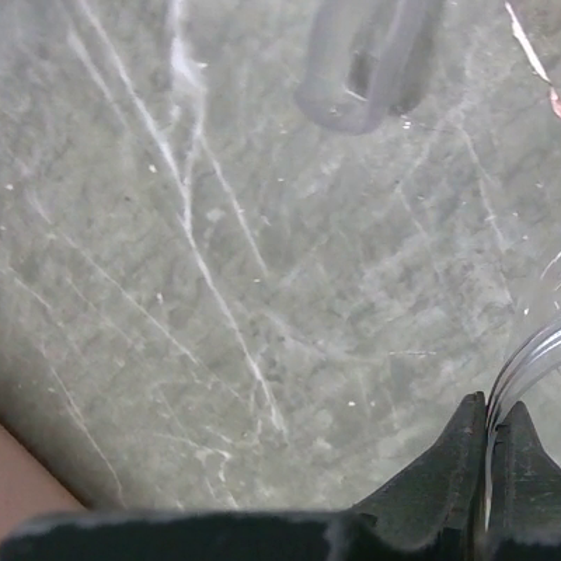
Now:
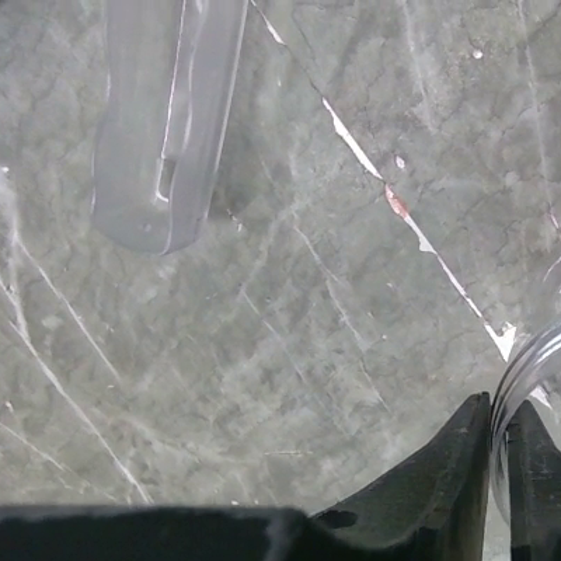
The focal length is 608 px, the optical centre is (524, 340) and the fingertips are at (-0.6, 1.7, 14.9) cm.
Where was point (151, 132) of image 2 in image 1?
[352, 25]
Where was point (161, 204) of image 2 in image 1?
[347, 95]
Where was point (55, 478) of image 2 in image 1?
[187, 372]
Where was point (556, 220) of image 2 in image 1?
out of view
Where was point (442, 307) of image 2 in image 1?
out of view
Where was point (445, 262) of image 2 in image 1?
out of view
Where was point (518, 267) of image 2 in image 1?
out of view
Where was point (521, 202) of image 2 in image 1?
out of view
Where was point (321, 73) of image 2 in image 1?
out of view
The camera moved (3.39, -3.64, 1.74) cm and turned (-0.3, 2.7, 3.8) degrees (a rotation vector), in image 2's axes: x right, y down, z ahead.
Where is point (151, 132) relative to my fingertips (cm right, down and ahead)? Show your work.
Same point in image 1: (352, 25)
Lens distortion: small
With the camera's turn undone = (352, 25) rotated by (0.3, -2.7, -3.8) degrees = (299, 29)
Shift in x = 299 - 151 = 148 px
Pixels from centre = 299 - 524 = -225 px
Depth = (focal length * move right - pixels from centre * move ahead) / shift = (608 * 3.39 - (-225) * 1.74) / 148 = (2061.12 - (-391.5)) / 148 = 2452.62 / 148 = 16.6 cm
Right of the camera ~ -10.3 cm
Down from the camera ~ -5.8 cm
Offset = (right, down, depth) - fingertips = (-10.3, -5.8, 16.6) - (-0.6, 1.7, 14.9) = (-9.7, -7.5, 1.7) cm
Is that point where the fingertips would close? no
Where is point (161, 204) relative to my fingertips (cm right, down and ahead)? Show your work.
Same point in image 1: (347, 95)
Lens distortion: small
With the camera's turn undone = (347, 95) rotated by (0.3, -2.7, -3.8) degrees = (299, 101)
Shift in x = 299 - 161 = 138 px
Pixels from centre = 299 - 524 = -225 px
Depth = (focal length * move right - pixels from centre * move ahead) / shift = (608 * 3.39 - (-225) * 1.74) / 138 = (2061.12 - (-391.5)) / 138 = 2452.62 / 138 = 17.8 cm
Right of the camera = (x - centre x) * depth / focal length = (161 - 524) * 17.8 / 608 = -10.6 cm
Down from the camera = (y - centre y) * depth / focal length = (204 - 340) * 17.8 / 608 = -4.0 cm
Offset = (right, down, depth) - fingertips = (-10.6, -4.0, 17.8) - (-0.6, 1.7, 14.9) = (-10.0, -5.7, 2.9) cm
Is that point where the fingertips would close? no
